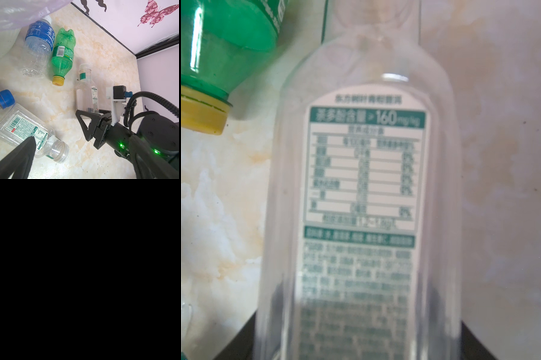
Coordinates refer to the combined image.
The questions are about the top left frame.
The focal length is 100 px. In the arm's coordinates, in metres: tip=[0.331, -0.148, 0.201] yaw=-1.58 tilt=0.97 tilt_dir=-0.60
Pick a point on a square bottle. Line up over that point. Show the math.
Square bottle: pixel (23, 128)
Spot straight below the gripper: (37, 130)
Gap right in the image ≈ -0.024 m
Gap up in the image ≈ 0.004 m
Image right, in the arm's axes = (cos(yaw), sin(yaw)) = (cos(-1.58), sin(-1.58)) = (-0.009, -1.000)
Image up, in the arm's axes = (-sin(yaw), cos(yaw)) = (1.000, -0.009)
Move = gap right · image right + gap up · image up = -0.024 · (-0.009, -1.000) + 0.004 · (1.000, -0.009) = (0.004, 0.024) m
Goal = tip + move = (0.331, -0.148) + (0.004, 0.024) = (0.335, -0.124) m
Distance to move = √(0.004² + 0.024²) = 0.024 m
Lined up before moving (within 0.02 m)? 0.024 ≥ 0.02, so no
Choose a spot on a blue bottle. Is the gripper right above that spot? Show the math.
Blue bottle: pixel (37, 46)
Spot straight below the gripper: (37, 130)
Gap right in the image ≈ -0.019 m
Gap up in the image ≈ 0.165 m
Image right, in the arm's axes = (cos(yaw), sin(yaw)) = (cos(-1.58), sin(-1.58)) = (-0.009, -1.000)
Image up, in the arm's axes = (-sin(yaw), cos(yaw)) = (1.000, -0.009)
Move = gap right · image right + gap up · image up = -0.019 · (-0.009, -1.000) + 0.165 · (1.000, -0.009) = (0.165, 0.018) m
Goal = tip + move = (0.331, -0.148) + (0.165, 0.018) = (0.496, -0.130) m
Distance to move = √(0.165² + 0.018²) = 0.166 m
Lined up (within 0.02 m)? 0.166 ≥ 0.02, so no
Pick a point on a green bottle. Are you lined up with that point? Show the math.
Green bottle: pixel (62, 52)
Spot straight below the gripper: (37, 130)
Gap right in the image ≈ 0.042 m
Gap up in the image ≈ 0.171 m
Image right, in the arm's axes = (cos(yaw), sin(yaw)) = (cos(-1.58), sin(-1.58)) = (-0.009, -1.000)
Image up, in the arm's axes = (-sin(yaw), cos(yaw)) = (1.000, -0.009)
Move = gap right · image right + gap up · image up = 0.042 · (-0.009, -1.000) + 0.171 · (1.000, -0.009) = (0.171, -0.044) m
Goal = tip + move = (0.331, -0.148) + (0.171, -0.044) = (0.502, -0.192) m
Distance to move = √(0.171² + (-0.044)²) = 0.177 m
Lined up (within 0.02 m)? 0.177 ≥ 0.02, so no
